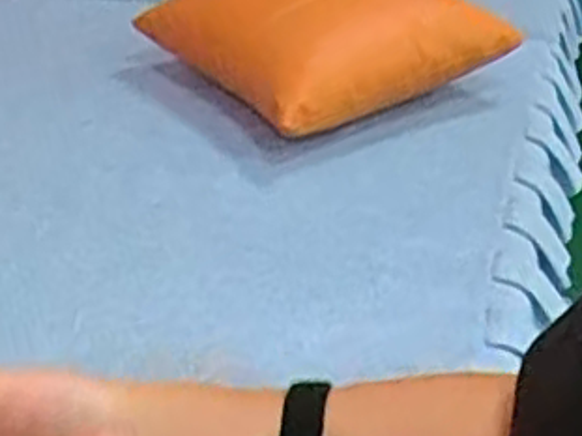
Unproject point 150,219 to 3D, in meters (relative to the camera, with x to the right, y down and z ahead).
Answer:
(-0.142, 0.002, 1.083)

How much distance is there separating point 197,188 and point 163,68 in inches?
15.57

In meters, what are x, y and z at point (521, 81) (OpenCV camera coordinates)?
(0.309, -0.183, 1.406)

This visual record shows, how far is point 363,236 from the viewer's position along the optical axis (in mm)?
1069

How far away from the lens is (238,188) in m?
1.146

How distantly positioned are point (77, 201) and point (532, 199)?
49.2cm

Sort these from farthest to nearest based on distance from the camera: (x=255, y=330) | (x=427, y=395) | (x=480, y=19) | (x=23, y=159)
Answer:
(x=480, y=19) > (x=23, y=159) > (x=255, y=330) > (x=427, y=395)

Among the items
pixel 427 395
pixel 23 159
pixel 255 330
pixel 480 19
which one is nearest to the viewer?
pixel 427 395

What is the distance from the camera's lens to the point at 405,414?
0.511 m

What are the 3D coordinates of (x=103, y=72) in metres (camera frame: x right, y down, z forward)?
(-0.255, -0.200, 1.454)

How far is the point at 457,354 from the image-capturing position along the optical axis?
923 millimetres

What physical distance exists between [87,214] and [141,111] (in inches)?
10.33

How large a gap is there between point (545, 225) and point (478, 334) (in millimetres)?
254

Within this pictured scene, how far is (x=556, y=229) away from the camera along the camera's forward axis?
1165 millimetres

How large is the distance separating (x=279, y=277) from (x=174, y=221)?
0.134m

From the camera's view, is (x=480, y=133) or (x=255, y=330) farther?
(x=480, y=133)

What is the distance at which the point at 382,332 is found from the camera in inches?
36.77

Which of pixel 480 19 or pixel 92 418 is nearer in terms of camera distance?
pixel 92 418

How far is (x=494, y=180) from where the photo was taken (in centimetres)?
113.4

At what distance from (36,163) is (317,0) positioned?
39.5cm

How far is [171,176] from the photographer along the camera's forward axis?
3.767ft

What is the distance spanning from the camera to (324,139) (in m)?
1.224

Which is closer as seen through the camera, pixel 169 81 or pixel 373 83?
pixel 373 83
